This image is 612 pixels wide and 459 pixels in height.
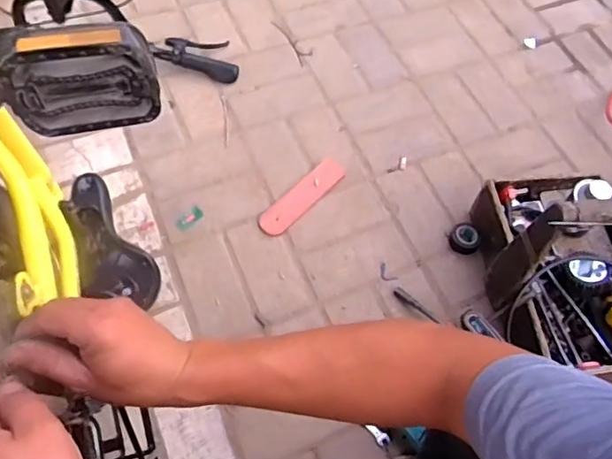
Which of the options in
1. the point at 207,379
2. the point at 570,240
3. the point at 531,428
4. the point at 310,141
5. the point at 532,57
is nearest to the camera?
the point at 531,428

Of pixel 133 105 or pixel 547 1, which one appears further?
pixel 547 1

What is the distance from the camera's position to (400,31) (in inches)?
46.39

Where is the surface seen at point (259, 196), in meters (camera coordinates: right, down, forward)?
(-0.084, -0.060, 0.978)

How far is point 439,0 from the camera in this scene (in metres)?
1.220

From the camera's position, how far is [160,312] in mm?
869

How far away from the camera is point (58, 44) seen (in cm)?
33.6

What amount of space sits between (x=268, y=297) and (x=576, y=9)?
1.008 meters

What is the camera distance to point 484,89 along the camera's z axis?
1107 millimetres

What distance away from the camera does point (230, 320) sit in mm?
869

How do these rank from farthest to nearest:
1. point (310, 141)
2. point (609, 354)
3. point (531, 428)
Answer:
point (310, 141) > point (609, 354) > point (531, 428)

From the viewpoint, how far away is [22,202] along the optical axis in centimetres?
45.4

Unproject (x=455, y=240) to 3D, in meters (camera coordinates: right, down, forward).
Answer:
(0.268, 0.019, 0.941)

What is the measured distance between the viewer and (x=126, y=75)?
1.175 ft

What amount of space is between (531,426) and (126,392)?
0.917 feet

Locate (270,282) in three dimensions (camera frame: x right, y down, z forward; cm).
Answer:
(-5.9, 8.9, 89.7)

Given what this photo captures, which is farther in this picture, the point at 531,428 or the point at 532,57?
the point at 532,57

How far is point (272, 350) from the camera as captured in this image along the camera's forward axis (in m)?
0.424

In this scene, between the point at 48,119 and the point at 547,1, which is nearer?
the point at 48,119

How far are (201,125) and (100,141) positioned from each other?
0.187 metres

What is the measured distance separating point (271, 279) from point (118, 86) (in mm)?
567

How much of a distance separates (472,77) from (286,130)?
42.5 centimetres

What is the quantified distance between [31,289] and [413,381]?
0.302 m
